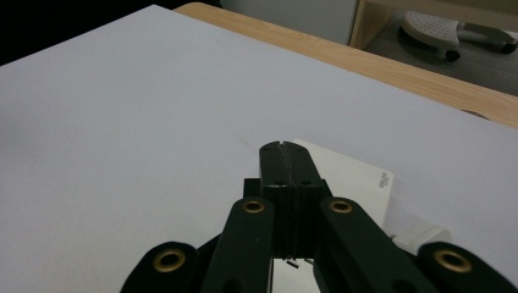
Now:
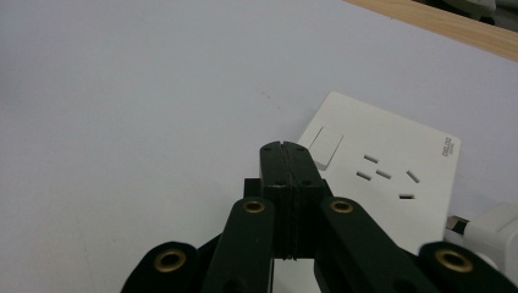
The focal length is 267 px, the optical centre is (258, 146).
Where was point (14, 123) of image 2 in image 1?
[34, 175]
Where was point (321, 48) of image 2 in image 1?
[291, 99]
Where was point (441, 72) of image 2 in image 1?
[388, 116]
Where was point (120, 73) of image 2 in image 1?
[123, 128]
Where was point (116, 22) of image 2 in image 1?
[118, 83]
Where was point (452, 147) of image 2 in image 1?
[387, 180]
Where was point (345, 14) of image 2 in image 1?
[310, 68]
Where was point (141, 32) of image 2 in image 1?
[139, 91]
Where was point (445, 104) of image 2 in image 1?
[390, 142]
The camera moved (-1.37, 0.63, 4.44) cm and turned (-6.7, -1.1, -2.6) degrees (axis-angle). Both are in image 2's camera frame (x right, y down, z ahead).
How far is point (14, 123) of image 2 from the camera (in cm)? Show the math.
In image 1: (34, 175)
Lens distortion: small
Corrected for the turn = (34, 175) rotated by (6.7, 1.1, 2.6) degrees = (43, 134)
Disparity in x = 43 - 14 = 29 px
Pixels from centre = 43 - 258 = -215 px
Depth = (focal length · move right - pixels from centre · move ahead) / disparity = (267 · (-1.37) - (-215) · 4.44) / 29 = (-365.79 - (-954.6)) / 29 = 588.81 / 29 = 20.3 cm
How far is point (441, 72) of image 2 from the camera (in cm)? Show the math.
In image 1: (388, 116)
Lens distortion: small
Corrected for the turn = (388, 116) rotated by (6.7, 1.1, 2.6) degrees = (399, 90)
Disparity in x = 399 - 441 = -42 px
Pixels from centre = 399 - 258 = 141 px
Depth = (focal length · move right - pixels from centre · move ahead) / disparity = (267 · (-1.37) - 141 · 4.44) / (-42) = (-365.79 - 626.04) / (-42) = -991.83 / (-42) = 23.6 cm
